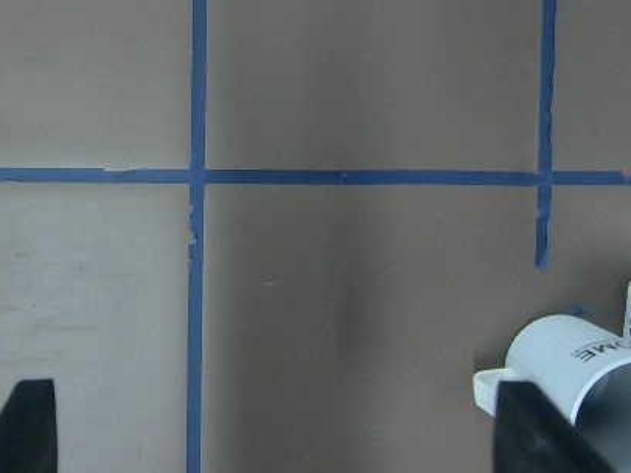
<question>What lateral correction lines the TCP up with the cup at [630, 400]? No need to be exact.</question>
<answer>25 centimeters to the right.</answer>
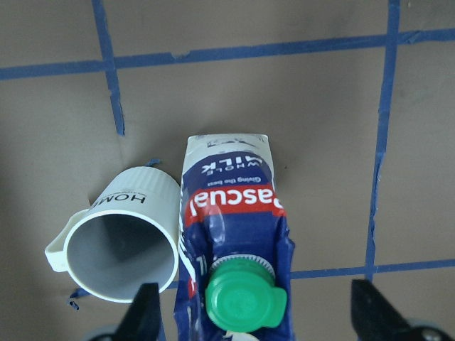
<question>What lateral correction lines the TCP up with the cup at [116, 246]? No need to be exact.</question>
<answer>12 centimeters to the left.</answer>
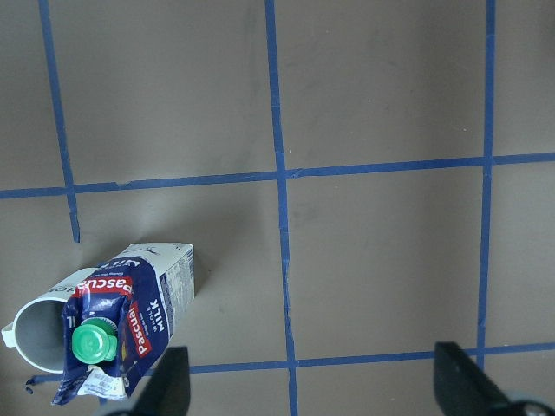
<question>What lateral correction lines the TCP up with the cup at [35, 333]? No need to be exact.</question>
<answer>27 centimeters to the left.</answer>
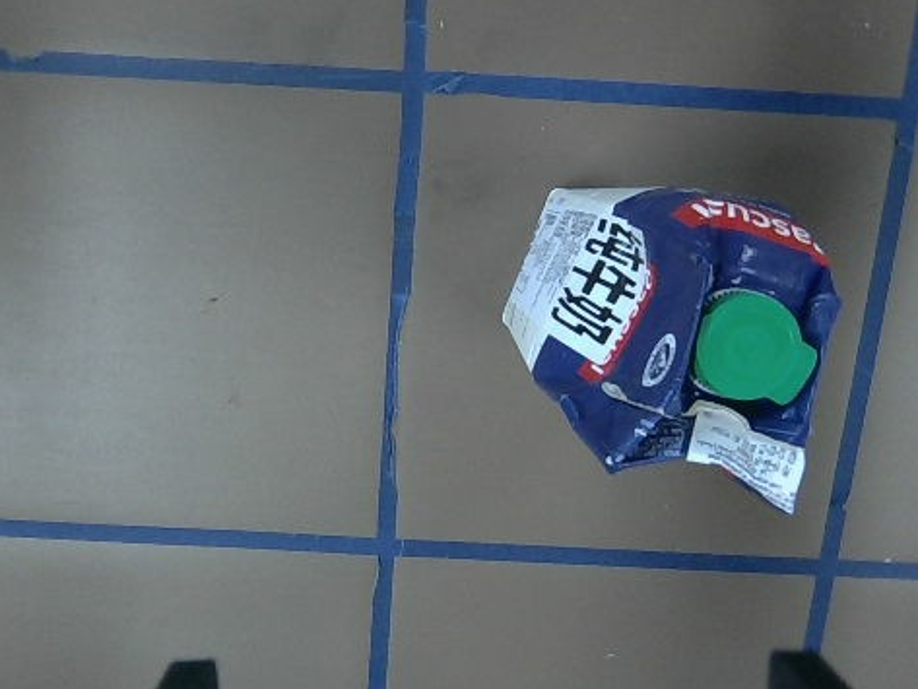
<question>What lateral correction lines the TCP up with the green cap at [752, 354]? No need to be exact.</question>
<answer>8 centimeters to the right.</answer>
